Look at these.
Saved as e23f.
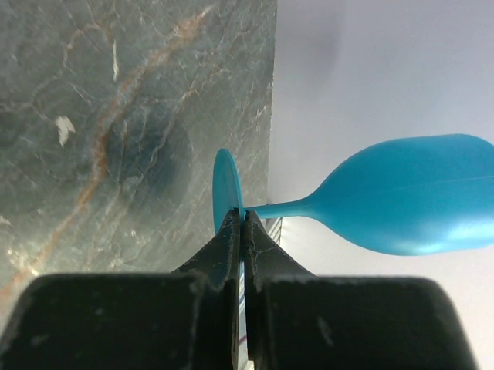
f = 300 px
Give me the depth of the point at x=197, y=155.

Roughly 20.1 centimeters

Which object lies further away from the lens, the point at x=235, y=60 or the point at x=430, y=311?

The point at x=235, y=60

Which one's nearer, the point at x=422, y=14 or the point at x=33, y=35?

The point at x=33, y=35

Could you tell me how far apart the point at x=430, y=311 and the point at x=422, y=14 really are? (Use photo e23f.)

Roughly 25.6 centimeters

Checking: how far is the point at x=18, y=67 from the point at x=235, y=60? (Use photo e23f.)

Roughly 13.3 centimeters

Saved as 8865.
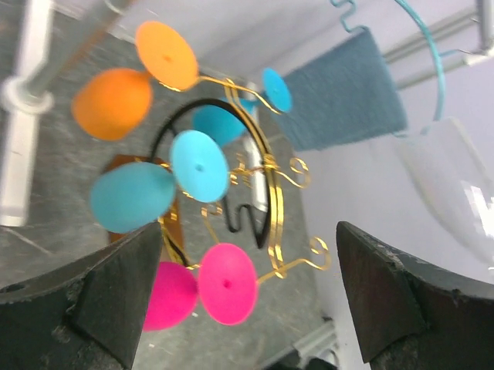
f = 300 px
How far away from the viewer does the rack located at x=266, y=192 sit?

Roughly 36.7 centimeters

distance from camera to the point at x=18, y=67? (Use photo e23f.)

Roughly 9.2 centimeters

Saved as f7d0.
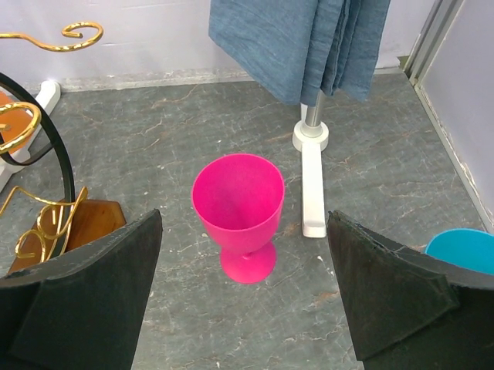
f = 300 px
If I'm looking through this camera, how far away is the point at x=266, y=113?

Roughly 55.4 centimeters

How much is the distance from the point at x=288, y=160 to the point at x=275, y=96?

Roughly 16.6 centimeters

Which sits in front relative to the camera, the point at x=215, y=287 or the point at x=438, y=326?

The point at x=438, y=326

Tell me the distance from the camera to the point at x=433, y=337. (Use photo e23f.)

Roughly 3.0 centimeters

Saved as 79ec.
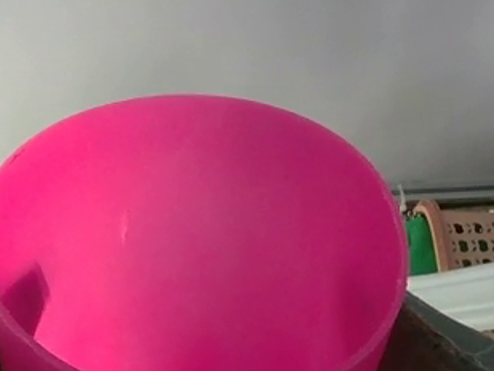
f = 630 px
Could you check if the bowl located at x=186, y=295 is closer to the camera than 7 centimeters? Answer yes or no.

No

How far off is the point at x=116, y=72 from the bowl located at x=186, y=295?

Roughly 53.2 centimeters

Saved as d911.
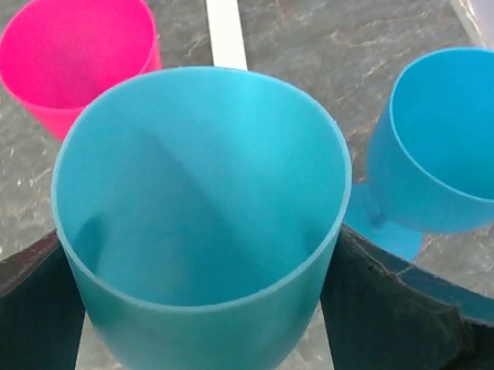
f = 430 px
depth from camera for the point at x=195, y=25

Roughly 42.3 centimeters

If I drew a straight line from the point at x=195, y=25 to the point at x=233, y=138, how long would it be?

Roughly 31.6 centimeters

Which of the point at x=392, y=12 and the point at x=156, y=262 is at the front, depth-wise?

The point at x=156, y=262

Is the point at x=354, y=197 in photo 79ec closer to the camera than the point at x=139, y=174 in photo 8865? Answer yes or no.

Yes

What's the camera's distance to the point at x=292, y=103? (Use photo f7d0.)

Roughly 34.0 centimeters

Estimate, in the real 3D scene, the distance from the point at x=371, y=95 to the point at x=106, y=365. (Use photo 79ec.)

Roughly 60.5 centimeters

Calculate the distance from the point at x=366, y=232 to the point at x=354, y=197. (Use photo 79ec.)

Roughly 0.8 centimeters

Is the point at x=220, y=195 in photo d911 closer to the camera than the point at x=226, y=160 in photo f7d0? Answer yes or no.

Yes

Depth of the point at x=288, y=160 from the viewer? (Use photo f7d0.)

Roughly 49.3 centimeters

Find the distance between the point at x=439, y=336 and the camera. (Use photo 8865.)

Roughly 6.5 centimeters

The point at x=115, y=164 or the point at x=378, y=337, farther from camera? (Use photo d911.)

The point at x=115, y=164

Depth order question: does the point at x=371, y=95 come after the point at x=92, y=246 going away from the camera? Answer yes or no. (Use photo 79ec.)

Yes

